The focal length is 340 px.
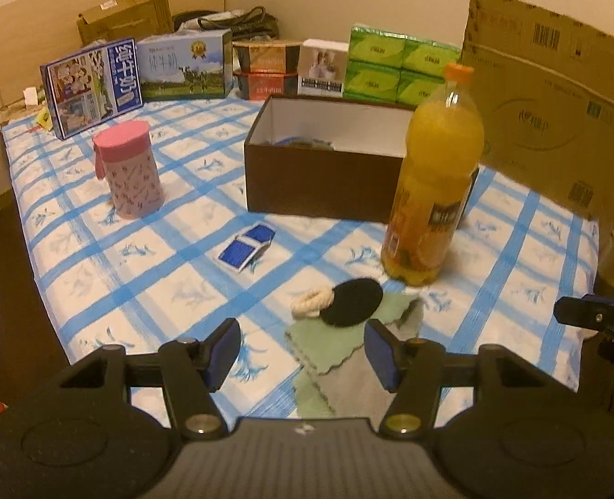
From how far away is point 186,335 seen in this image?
1.170ft

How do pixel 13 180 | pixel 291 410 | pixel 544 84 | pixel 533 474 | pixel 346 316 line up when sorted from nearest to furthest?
pixel 533 474, pixel 291 410, pixel 346 316, pixel 544 84, pixel 13 180

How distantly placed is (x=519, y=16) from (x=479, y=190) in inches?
15.08

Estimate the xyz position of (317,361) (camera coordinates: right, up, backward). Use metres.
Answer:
(0.010, -0.109, -0.323)

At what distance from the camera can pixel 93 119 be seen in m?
0.771

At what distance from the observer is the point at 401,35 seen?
2.170ft

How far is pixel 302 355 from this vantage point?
0.338m

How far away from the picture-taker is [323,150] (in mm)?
442

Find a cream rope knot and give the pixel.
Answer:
(309,303)

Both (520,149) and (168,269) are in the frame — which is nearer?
(168,269)

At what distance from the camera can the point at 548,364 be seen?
0.334 metres

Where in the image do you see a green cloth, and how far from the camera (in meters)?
[336,346], 0.334 meters

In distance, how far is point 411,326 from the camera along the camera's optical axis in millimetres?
362

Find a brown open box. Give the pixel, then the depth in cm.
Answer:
(327,172), 46.5 cm

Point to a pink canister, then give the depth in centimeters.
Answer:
(130,177), 45.5 centimeters

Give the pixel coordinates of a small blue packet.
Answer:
[247, 246]

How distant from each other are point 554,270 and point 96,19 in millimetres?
1738

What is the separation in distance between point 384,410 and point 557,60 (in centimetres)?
68.3

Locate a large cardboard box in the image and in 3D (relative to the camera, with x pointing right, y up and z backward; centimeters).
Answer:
[547, 90], at (48.3, 31.5, -50.3)

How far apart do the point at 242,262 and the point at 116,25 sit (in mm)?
1388

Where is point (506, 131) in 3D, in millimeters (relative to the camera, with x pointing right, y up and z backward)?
(437, 255, -623)

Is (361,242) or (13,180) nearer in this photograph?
(361,242)

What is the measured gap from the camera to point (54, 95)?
25.22 inches
